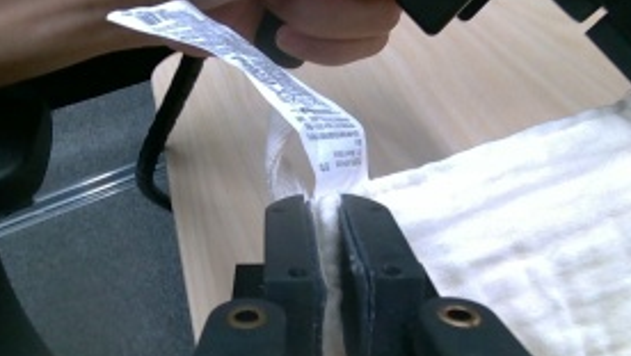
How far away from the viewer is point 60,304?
1024mm

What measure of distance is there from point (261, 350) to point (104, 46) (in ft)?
0.620

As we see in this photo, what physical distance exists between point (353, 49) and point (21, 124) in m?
0.171

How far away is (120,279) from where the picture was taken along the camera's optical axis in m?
1.046

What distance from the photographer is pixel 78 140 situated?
1.415m

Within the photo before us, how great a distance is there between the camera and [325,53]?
7.73 inches

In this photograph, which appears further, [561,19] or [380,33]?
[561,19]

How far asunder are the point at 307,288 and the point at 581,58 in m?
0.260

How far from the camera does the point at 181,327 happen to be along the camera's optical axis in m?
0.942

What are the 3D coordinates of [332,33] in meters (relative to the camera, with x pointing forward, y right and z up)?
(0.185, 0.006, 0.052)

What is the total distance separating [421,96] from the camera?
0.277 metres

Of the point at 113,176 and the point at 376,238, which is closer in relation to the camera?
the point at 376,238

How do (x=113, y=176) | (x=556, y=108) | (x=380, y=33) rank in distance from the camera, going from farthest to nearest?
(x=113, y=176) > (x=556, y=108) > (x=380, y=33)

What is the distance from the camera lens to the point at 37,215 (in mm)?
1225

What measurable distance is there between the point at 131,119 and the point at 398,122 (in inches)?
52.05

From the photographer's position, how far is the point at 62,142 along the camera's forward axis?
142.3 centimetres

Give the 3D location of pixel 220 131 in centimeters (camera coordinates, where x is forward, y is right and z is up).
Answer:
(28.6, -5.5, 2.7)

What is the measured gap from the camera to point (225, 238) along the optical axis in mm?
231

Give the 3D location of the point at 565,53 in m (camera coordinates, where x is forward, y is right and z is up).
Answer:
(0.284, 0.135, 0.067)

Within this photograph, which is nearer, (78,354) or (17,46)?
(17,46)

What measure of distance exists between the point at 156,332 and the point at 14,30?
2.784 feet

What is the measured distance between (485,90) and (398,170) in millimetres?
72

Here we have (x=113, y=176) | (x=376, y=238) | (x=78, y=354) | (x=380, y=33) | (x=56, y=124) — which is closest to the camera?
(x=376, y=238)
